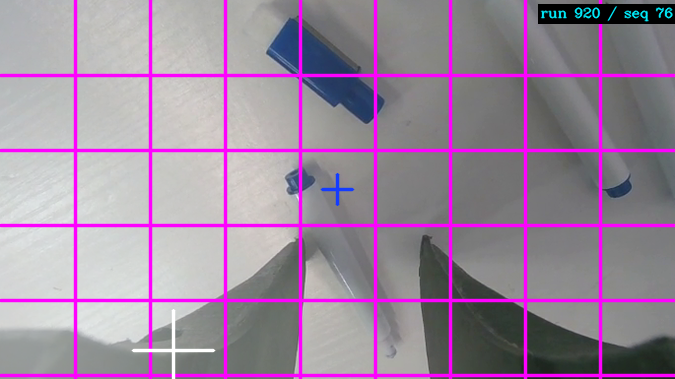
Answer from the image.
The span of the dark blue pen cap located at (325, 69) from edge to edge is 1.2 cm.
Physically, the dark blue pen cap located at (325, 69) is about 3.3 cm in length.
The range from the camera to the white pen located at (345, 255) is 15.0 cm.
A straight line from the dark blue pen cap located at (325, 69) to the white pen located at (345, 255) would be 6.6 cm long.
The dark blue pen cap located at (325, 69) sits 11.2 cm from the camera.
